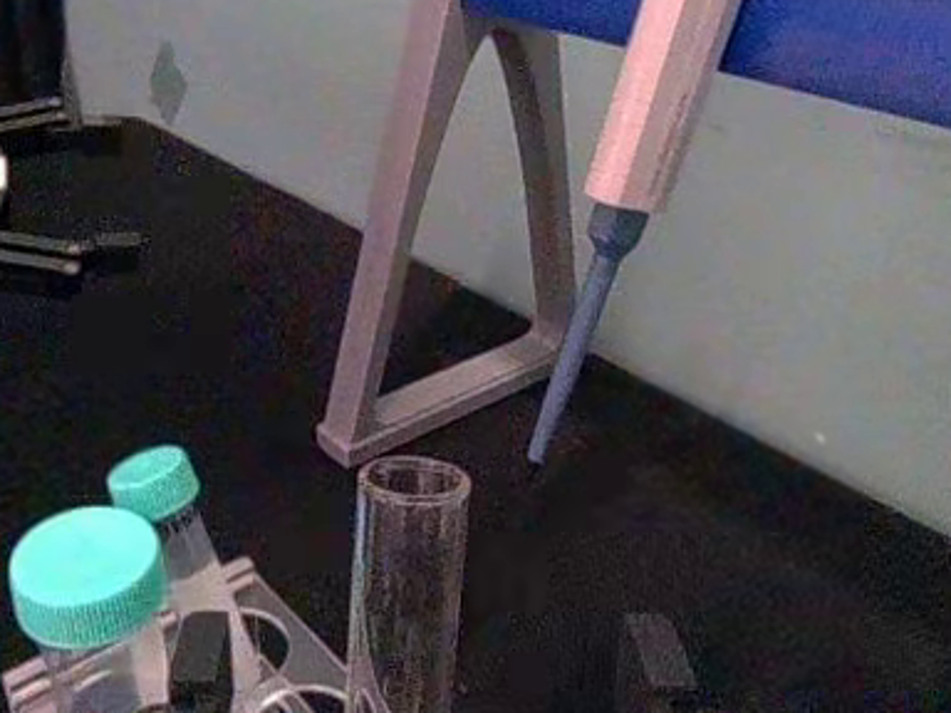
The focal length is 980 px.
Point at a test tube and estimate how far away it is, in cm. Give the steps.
Location: (414, 501)
Opposite edges: (350, 649), (454, 655)
Size in the image = √((454 - 350)² + (655 - 649)²) = 104 px
Physical size ≈ 1.7 cm
Depth = focal length · physical size / size in the image = 980 · 1.7 / 104 = 16.0 cm
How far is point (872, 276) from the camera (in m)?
0.419
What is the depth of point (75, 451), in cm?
47.1
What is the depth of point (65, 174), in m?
0.800
